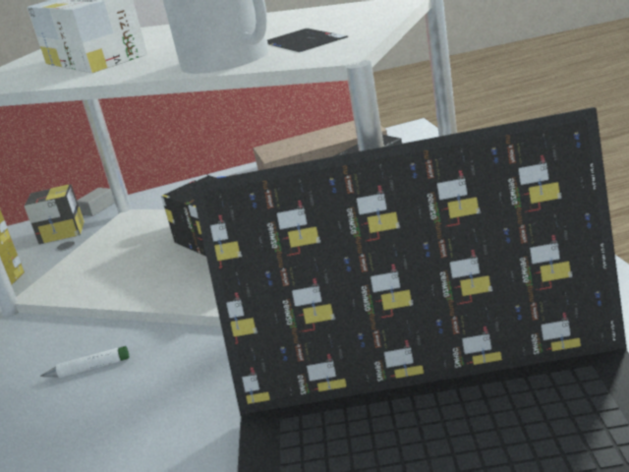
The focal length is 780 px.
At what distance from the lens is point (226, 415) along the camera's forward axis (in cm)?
69.8

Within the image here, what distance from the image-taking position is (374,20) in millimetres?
776

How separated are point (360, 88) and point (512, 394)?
27.7cm

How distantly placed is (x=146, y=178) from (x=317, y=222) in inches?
38.70

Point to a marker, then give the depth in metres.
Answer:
(88, 362), 0.796 metres

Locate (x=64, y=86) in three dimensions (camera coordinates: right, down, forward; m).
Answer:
(-0.246, -0.148, 0.767)

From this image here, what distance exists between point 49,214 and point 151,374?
0.428m

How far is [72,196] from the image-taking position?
113.0cm

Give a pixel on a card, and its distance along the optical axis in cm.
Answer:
(305, 39), 75.0 cm

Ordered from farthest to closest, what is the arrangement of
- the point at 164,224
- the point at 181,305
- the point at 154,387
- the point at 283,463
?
1. the point at 164,224
2. the point at 181,305
3. the point at 154,387
4. the point at 283,463

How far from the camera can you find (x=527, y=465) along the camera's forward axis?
565mm

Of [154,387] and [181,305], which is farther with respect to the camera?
[181,305]

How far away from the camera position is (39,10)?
32.84 inches

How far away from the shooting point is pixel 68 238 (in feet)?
3.692

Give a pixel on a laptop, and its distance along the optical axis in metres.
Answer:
(434, 310), 0.659 metres

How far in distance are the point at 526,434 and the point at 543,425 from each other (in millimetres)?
16

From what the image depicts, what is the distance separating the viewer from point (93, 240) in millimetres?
1070

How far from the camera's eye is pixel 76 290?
3.095 feet

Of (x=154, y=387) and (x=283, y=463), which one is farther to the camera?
(x=154, y=387)

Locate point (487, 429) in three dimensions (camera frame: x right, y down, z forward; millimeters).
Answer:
(133, 149, 605)
